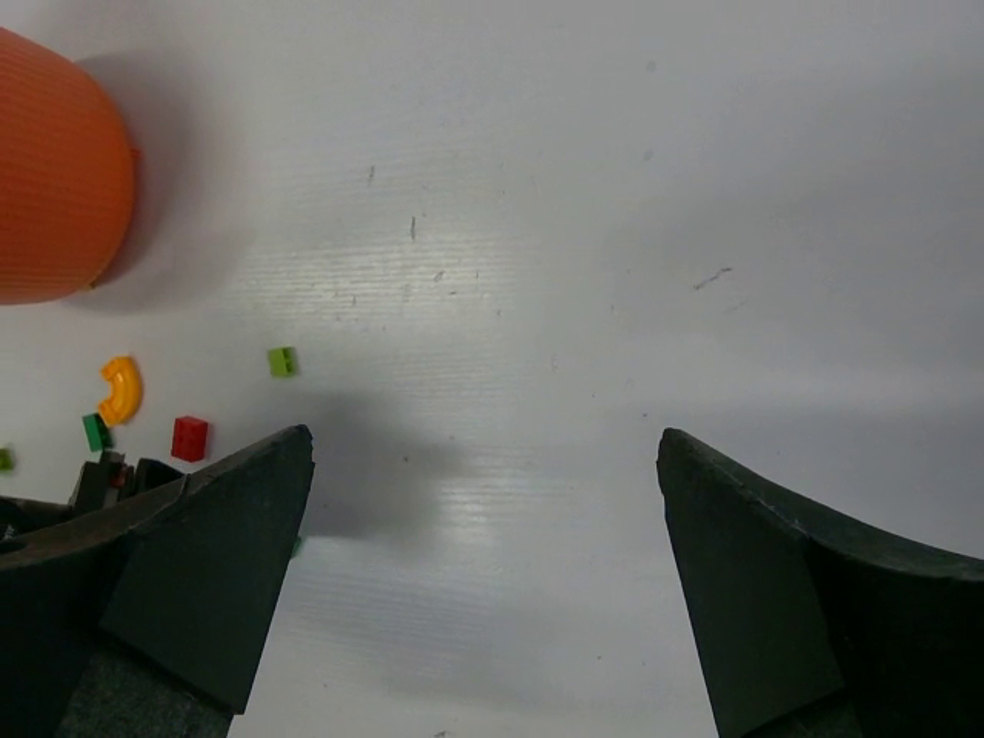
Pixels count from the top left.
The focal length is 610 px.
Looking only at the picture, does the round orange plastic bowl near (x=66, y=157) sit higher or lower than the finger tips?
higher
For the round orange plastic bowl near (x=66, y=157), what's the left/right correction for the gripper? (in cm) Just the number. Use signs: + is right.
-21.1
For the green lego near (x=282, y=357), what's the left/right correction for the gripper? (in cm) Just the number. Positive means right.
-11.9
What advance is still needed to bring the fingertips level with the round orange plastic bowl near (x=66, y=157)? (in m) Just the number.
0.184
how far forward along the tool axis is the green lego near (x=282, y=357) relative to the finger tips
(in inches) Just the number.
5.3
